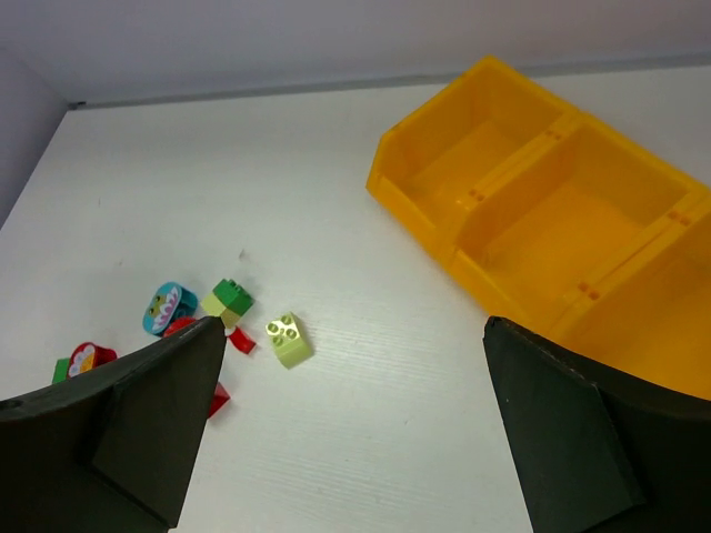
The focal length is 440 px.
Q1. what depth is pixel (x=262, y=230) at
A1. About 535 millimetres.

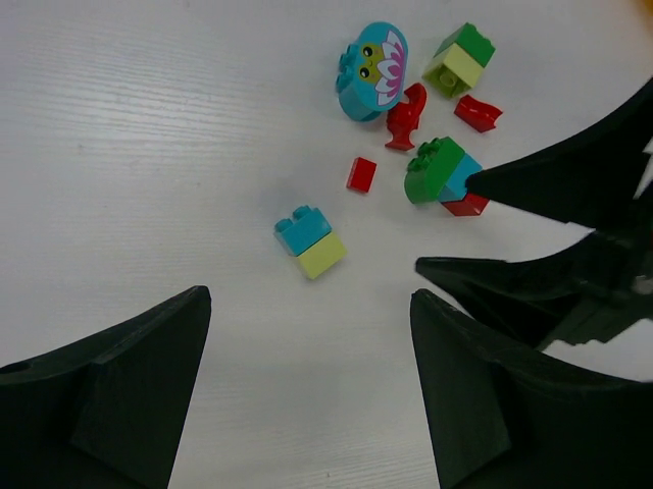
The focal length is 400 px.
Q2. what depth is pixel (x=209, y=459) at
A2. About 288 millimetres.

